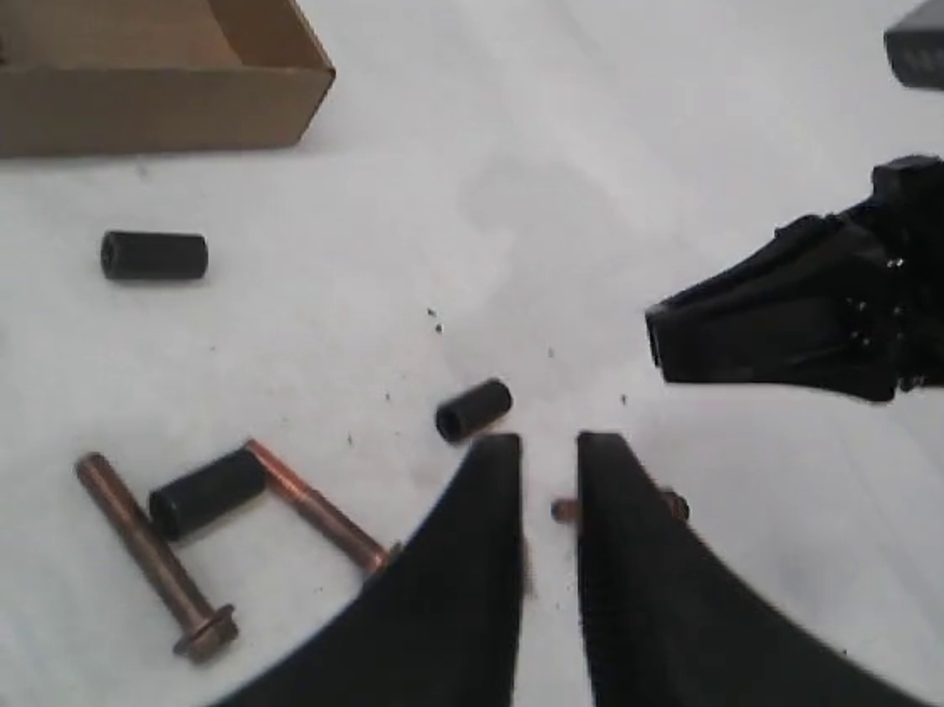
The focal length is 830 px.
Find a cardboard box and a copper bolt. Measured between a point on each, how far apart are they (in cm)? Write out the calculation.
Cardboard box: at (155, 34), depth ~ 39.5 cm
Copper bolt: at (210, 627), depth ~ 25.1 cm
Gap in the image plane ~ 23.4 cm
Depth gap = 39.5 - 25.1 = 14.4 cm
Total distance = sqrt(gap in the image plane**2 + depth gap**2) = sqrt(23.4**2 + 14.4**2) = 27.5 cm
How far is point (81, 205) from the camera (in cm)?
32.4
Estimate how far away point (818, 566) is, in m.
0.456
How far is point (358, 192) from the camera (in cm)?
41.8
